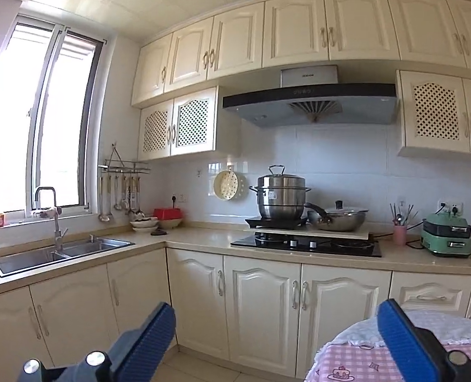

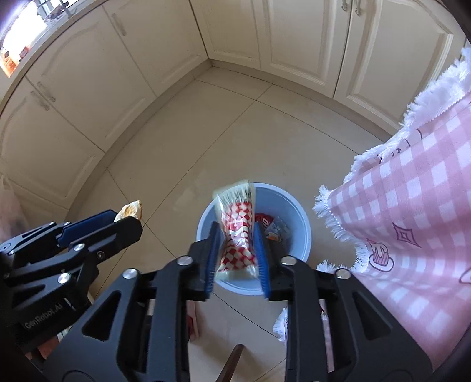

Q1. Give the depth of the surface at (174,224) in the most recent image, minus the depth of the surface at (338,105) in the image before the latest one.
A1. -1.9 ft

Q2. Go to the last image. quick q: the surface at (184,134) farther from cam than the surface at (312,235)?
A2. yes

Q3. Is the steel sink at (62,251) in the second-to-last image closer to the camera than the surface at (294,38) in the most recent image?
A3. no

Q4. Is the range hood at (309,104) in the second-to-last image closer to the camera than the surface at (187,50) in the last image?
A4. no

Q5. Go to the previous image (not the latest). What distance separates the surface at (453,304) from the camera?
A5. 2.5 ft

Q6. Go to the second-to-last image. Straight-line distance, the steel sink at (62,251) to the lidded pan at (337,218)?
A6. 4.8 ft

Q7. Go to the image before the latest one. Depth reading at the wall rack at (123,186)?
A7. 6.2 ft

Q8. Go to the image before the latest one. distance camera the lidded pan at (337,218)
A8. 3.9 ft

